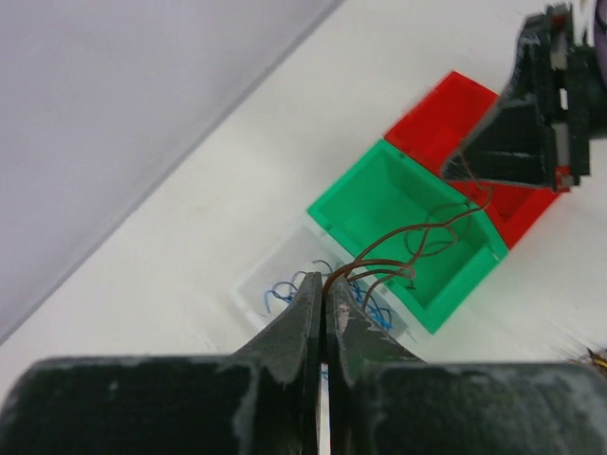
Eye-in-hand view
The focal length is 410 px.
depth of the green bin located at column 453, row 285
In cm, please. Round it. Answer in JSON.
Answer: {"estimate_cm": 40}
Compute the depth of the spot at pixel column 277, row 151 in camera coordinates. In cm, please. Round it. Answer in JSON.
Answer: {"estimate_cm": 59}
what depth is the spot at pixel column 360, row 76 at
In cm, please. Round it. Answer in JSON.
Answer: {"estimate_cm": 60}
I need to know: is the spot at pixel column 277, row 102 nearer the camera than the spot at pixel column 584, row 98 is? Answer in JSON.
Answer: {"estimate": false}
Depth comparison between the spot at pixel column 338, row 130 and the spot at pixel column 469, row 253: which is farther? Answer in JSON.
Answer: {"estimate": "spot at pixel column 338, row 130"}
